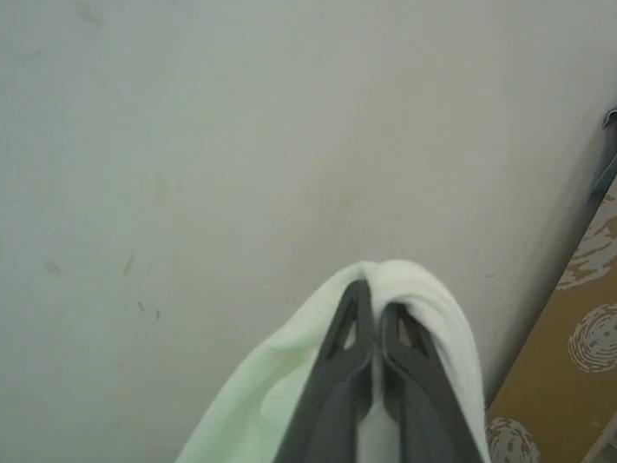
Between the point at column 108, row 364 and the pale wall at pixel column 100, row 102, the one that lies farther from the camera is the point at column 108, row 364.
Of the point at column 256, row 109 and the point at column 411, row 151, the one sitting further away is the point at column 411, row 151.
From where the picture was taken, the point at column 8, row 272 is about 40.5 centimeters away.
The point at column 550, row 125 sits 69.9 centimeters from the camera.
